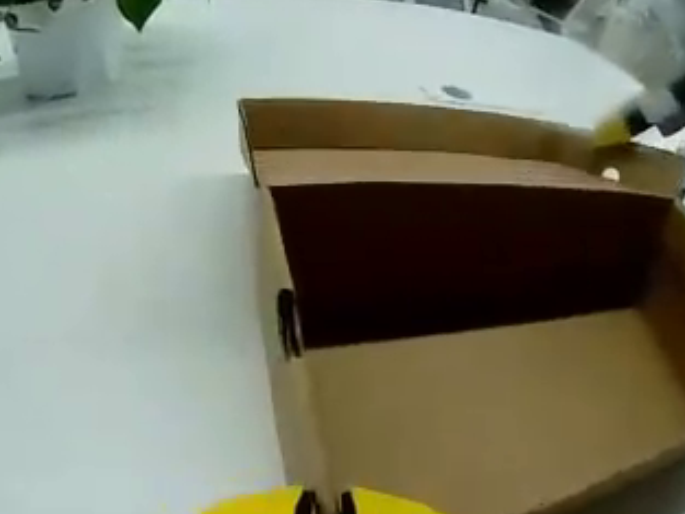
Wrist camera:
What's the depth to the brown cardboard shoe box at (526,407)? Reply in plain English.
22.0 cm.

How far into the scene is the spot at pixel (399,438), counting from the camera? Reply in plain English.
20.1 cm or so.

Between the spot at pixel (679,44) and the spot at pixel (213,152), which is at greater depth? Reply in plain English.
My answer is the spot at pixel (213,152).

Give me the depth of the spot at pixel (445,206). Reply in plain English.
Roughly 21.7 cm from the viewpoint.

